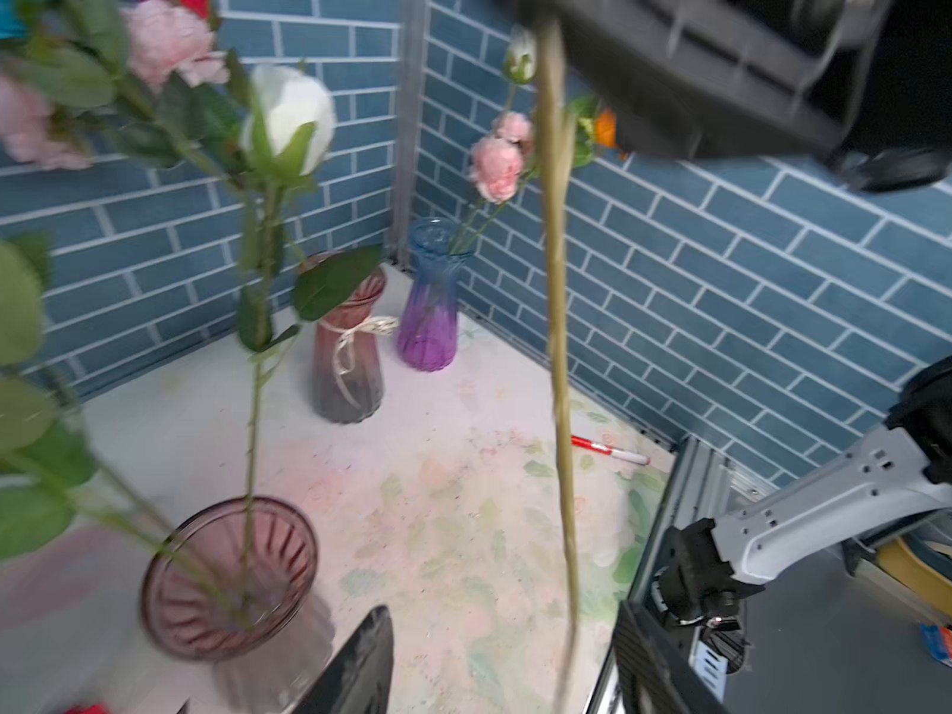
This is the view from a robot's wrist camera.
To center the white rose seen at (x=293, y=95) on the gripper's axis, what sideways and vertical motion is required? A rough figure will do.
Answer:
Left: 12 centimetres, then up: 13 centimetres.
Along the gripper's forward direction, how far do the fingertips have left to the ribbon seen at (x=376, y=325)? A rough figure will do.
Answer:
42 centimetres.
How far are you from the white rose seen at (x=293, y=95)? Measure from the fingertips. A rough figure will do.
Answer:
27 centimetres.
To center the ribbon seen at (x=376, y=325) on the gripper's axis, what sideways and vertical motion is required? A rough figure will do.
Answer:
Left: 15 centimetres, then down: 7 centimetres.
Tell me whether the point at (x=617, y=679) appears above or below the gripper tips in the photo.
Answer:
Below.
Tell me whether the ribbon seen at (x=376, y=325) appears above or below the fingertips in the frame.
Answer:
Above.
